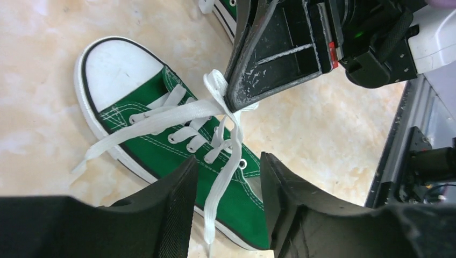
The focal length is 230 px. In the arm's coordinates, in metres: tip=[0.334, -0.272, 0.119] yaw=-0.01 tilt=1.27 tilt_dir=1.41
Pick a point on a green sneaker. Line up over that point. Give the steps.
Green sneaker: at (156, 126)
Going straight down, the gripper lands at: (184, 180)
Error right in the picture ≈ -0.046 m
Error up in the picture ≈ 0.021 m
Picture right, in the arm's axes = (cos(yaw), sin(yaw)) = (cos(-0.01), sin(-0.01)) = (1.000, -0.010)
Picture up, in the arm's axes = (-sin(yaw), cos(yaw)) = (0.010, 1.000)
Move = error right × picture right + error up × picture up = -0.046 × (1.000, -0.010) + 0.021 × (0.010, 1.000) = (-0.046, 0.021) m
Target = tip + move = (0.334, -0.272) + (-0.046, 0.021) = (0.288, -0.251) m
Distance to move = √((-0.046)² + 0.021²) = 0.051 m
Lined up before the move (within 0.02 m)? 0.051 ≥ 0.02, so no
